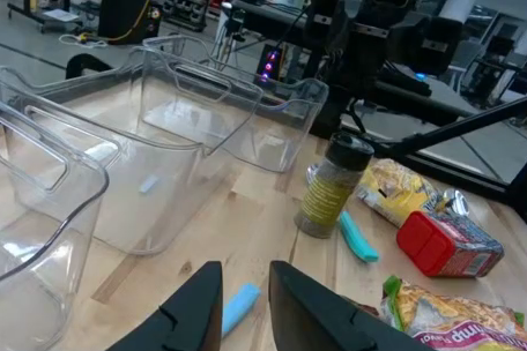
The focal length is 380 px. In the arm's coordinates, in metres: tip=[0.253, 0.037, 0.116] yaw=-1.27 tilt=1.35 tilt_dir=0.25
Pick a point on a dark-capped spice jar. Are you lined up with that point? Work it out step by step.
Dark-capped spice jar: pixel (324, 187)
Where the gripper would land if lowered vertically: below the image
Offset right in the image ≈ 0.123 m
Offset up in the image ≈ 0.248 m
Image right, in the arm's axes = (cos(yaw), sin(yaw)) = (cos(-1.27), sin(-1.27)) = (0.296, -0.955)
Image up, in the arm's axes = (-sin(yaw), cos(yaw)) = (0.955, 0.296)
Move = offset right × image right + offset up × image up = 0.123 × (0.296, -0.955) + 0.248 × (0.955, 0.296) = (0.273, -0.044) m
New position = tip + move = (0.253, 0.037) + (0.273, -0.044) = (0.526, -0.007) m
Length of the move = √(0.273² + (-0.044)²) = 0.277 m
Lined up (within 0.02 m)? 0.277 ≥ 0.02, so no
